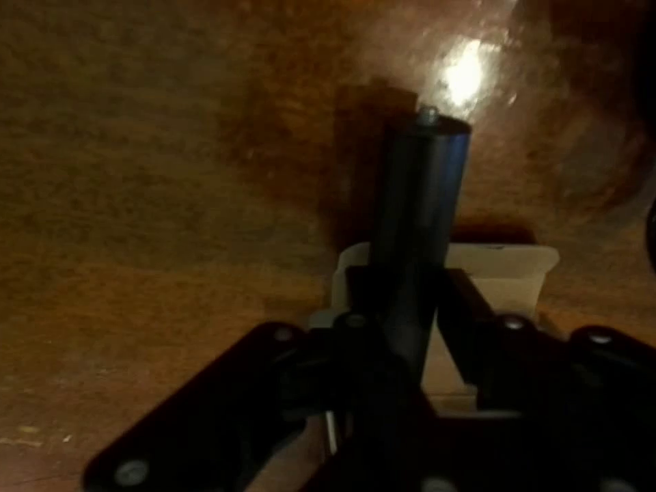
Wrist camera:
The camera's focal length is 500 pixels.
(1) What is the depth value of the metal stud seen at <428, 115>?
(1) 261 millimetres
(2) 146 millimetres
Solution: 2
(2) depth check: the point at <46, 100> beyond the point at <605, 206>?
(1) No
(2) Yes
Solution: 1
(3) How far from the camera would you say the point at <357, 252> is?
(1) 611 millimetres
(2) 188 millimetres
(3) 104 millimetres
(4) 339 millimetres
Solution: 2
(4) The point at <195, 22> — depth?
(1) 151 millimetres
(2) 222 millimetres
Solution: 1
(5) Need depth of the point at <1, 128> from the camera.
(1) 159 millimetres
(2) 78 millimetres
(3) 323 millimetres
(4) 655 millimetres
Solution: 1
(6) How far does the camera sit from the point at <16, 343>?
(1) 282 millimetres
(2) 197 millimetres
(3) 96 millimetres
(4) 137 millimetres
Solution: 2
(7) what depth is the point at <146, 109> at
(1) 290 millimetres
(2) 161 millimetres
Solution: 2
